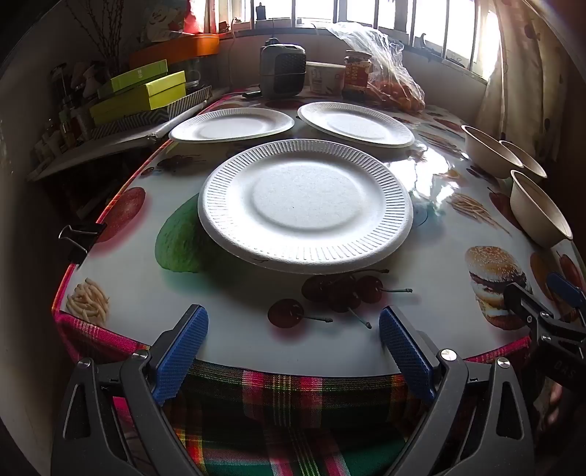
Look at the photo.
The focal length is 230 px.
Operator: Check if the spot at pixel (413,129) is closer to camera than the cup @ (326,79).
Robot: yes
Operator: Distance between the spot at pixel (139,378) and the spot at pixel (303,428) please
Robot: roughly 8.4 cm
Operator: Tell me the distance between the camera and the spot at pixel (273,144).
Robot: roughly 22.7 cm
